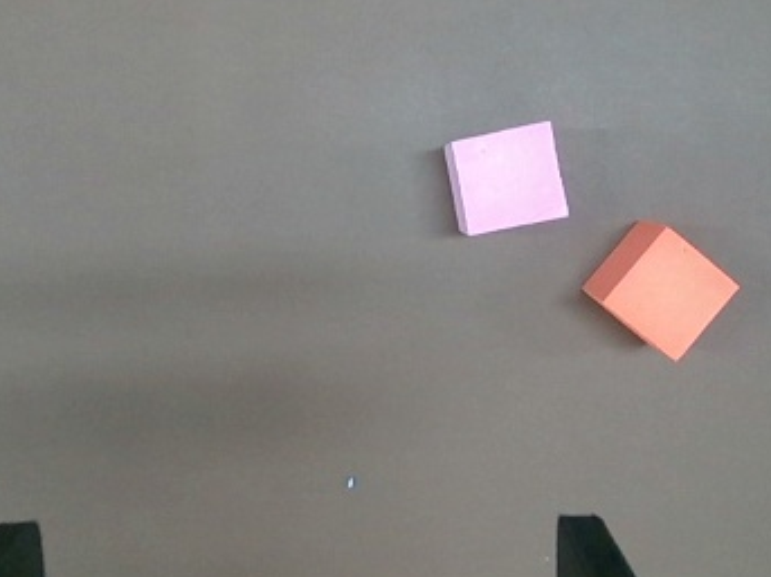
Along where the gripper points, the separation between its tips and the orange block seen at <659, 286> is 36.9 centimetres.
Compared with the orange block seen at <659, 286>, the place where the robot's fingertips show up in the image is lower.
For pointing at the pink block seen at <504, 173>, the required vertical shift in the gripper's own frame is up.
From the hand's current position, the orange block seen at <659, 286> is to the right.
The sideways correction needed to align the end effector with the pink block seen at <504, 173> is 10.4 centimetres right.
